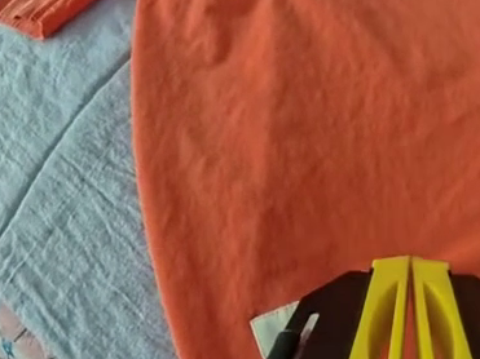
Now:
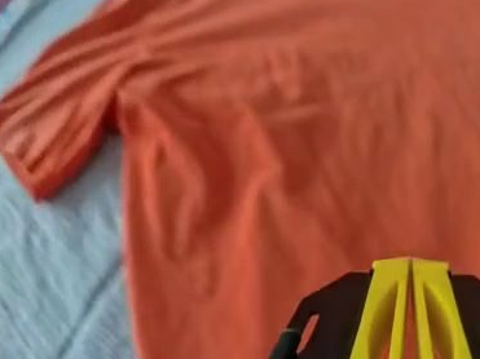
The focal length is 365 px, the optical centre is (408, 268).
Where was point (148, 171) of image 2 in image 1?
out of view
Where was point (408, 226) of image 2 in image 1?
[417, 12]
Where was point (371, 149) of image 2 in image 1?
out of view
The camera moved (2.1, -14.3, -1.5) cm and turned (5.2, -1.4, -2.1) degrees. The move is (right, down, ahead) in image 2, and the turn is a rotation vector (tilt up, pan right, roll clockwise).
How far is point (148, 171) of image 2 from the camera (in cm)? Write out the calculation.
In image 1: out of view, so can't triangulate
Estimated depth ~ 24.4 cm
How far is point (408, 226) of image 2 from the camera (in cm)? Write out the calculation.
In image 1: (417, 12)
Lens distortion: too large to triangulate
Estimated depth ~ 27.4 cm
